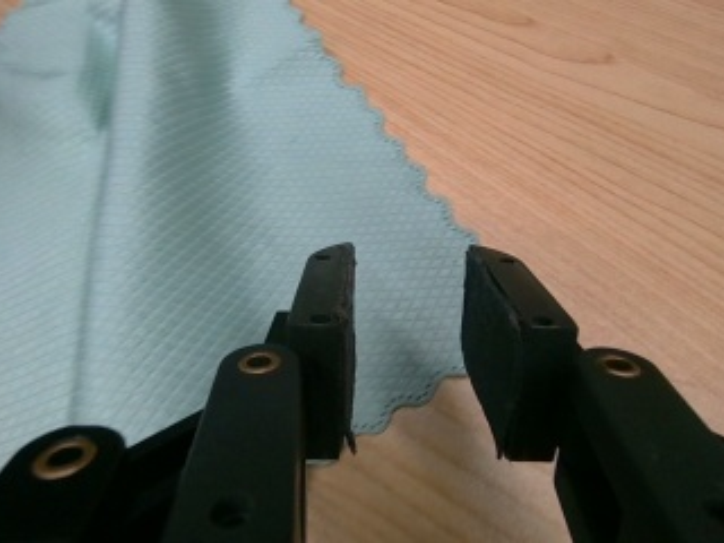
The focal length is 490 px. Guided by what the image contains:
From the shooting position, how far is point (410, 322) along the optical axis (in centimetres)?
13.0

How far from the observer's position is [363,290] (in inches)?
5.32

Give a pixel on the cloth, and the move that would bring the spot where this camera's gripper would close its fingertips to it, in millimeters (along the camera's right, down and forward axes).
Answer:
[118, 227], offset (-78, -19, 25)

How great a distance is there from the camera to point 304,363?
72 mm

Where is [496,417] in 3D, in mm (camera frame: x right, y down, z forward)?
(21, 23, 78)

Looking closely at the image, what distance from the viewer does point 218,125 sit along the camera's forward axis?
16.6 centimetres

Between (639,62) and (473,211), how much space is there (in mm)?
92

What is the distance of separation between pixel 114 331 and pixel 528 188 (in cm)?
12.3

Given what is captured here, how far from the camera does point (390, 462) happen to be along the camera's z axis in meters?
0.114

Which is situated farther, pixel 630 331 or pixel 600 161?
pixel 600 161

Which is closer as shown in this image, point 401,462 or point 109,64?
point 401,462

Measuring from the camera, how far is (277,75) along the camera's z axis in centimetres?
17.9

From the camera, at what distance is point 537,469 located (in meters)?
0.112

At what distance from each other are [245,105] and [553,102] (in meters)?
0.106

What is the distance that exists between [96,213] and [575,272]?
5.39 inches

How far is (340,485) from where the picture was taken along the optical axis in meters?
0.112

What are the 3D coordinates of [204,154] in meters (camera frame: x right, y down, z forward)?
(-0.050, -0.037, 0.157)

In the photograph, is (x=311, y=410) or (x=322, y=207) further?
(x=322, y=207)
